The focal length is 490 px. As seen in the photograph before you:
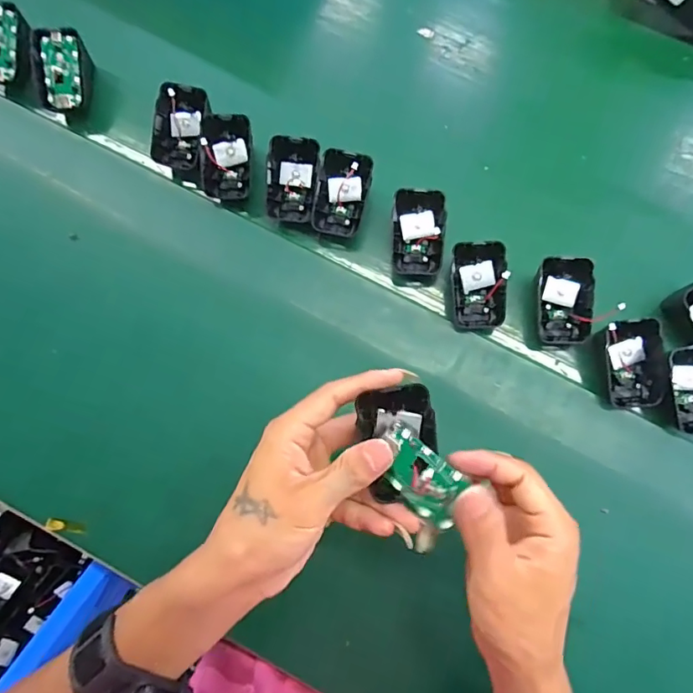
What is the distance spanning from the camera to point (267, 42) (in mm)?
541

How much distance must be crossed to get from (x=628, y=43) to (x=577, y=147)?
0.119 metres

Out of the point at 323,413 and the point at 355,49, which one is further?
the point at 355,49

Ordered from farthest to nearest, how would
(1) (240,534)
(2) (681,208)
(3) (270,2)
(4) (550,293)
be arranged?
(3) (270,2), (2) (681,208), (4) (550,293), (1) (240,534)

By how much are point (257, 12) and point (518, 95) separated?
0.292 metres

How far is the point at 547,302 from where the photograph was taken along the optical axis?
1.311 ft

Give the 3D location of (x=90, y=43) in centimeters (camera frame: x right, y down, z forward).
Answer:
(-24.3, -29.1, 49.2)

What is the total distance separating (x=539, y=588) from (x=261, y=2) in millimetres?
600

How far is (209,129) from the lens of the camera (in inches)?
17.23

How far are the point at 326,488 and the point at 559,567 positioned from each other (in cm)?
13.5

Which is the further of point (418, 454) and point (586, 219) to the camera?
point (586, 219)

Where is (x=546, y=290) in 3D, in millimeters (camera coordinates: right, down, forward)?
(167, -47, 399)

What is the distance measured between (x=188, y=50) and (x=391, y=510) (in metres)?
0.499

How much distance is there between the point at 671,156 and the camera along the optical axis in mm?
463

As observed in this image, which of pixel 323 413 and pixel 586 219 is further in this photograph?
pixel 586 219

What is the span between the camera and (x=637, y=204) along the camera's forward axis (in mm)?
477

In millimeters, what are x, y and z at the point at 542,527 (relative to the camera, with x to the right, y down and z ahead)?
(111, 102, 271)

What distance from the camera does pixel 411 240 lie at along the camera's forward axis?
0.421 meters

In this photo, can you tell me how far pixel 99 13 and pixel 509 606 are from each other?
23.95 inches

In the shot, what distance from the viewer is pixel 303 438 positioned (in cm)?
29.1

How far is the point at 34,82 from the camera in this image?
47.5 cm

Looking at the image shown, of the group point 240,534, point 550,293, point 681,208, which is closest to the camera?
point 240,534

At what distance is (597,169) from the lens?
1.615 ft
